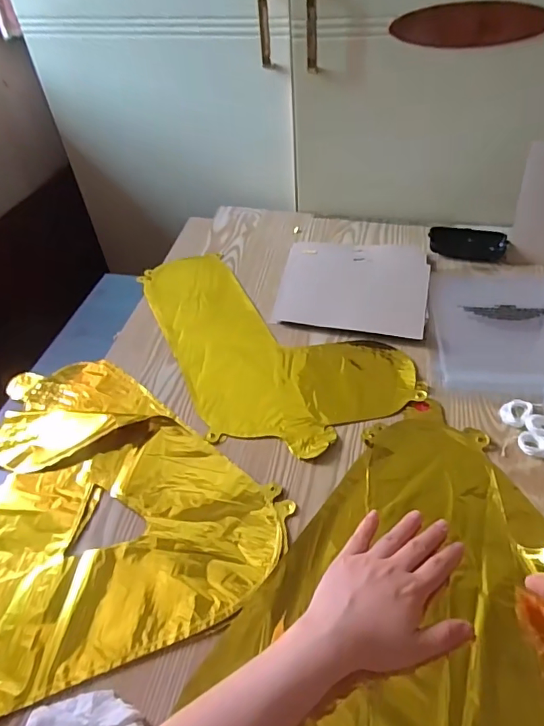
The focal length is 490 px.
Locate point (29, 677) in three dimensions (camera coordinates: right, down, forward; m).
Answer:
(-0.191, 0.249, 0.388)

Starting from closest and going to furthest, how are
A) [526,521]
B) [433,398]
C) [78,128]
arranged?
[526,521], [433,398], [78,128]

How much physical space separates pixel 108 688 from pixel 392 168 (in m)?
0.756

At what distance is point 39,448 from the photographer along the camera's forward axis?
1.781 feet

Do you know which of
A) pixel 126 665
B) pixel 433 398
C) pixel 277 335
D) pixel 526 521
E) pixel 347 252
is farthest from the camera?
pixel 347 252

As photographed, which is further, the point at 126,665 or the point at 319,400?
the point at 319,400

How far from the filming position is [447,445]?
0.507 m

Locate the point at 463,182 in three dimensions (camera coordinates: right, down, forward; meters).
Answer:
(0.298, -0.281, 0.766)

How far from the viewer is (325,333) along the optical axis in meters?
0.651

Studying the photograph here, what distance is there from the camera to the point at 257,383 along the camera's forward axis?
0.593 metres

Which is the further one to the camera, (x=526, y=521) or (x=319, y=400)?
(x=319, y=400)

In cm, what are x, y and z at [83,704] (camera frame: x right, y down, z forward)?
(-14.0, 25.5, 36.6)

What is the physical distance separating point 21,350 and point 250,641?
3.205 feet

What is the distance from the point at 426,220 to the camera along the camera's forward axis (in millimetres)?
817

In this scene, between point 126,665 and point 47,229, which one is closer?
point 126,665

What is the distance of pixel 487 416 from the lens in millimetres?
536

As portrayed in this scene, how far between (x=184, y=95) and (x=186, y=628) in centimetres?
109.4

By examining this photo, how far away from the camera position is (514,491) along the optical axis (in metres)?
0.468

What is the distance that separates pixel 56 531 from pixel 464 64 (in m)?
0.760

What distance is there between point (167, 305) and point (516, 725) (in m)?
0.589

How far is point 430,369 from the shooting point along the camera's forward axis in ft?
1.926

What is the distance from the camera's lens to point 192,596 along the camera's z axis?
1.368 feet

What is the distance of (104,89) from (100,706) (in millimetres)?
1068
